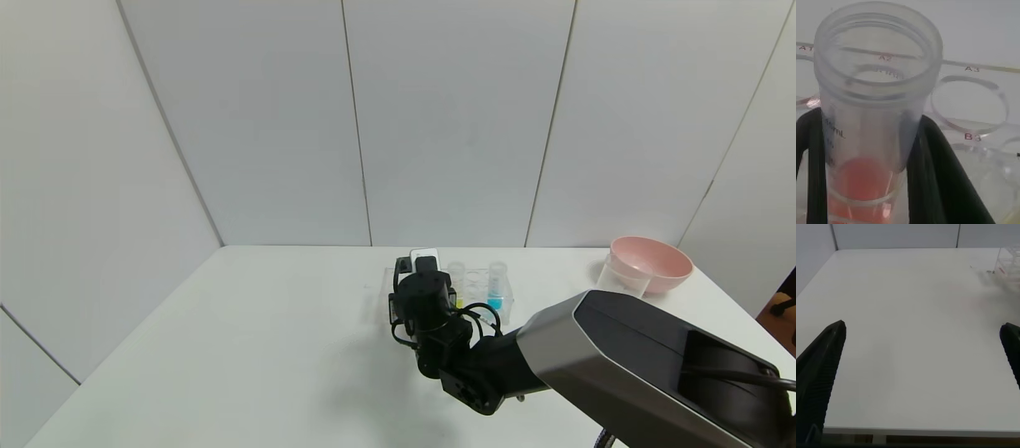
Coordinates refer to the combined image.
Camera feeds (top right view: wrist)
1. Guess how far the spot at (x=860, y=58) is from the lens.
11.7 centimeters
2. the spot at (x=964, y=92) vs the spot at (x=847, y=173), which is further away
the spot at (x=964, y=92)
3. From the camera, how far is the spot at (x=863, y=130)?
10.4 centimeters
